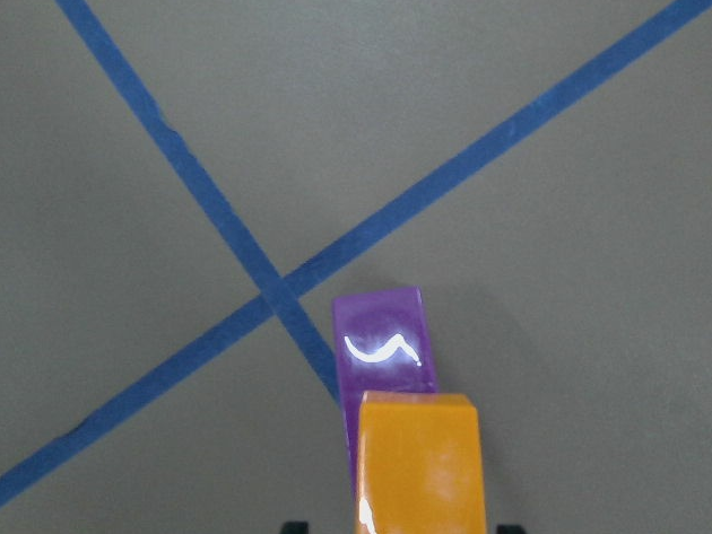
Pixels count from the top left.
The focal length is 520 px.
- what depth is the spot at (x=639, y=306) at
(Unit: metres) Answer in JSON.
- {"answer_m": 0.193}
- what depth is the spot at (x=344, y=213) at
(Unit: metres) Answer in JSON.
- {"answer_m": 0.204}
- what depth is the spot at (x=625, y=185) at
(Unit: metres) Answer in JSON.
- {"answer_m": 0.196}
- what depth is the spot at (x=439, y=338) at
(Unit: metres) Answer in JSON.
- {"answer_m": 0.198}
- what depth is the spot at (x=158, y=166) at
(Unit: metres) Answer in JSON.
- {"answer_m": 0.211}
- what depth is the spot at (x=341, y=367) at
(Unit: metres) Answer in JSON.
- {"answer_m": 0.175}
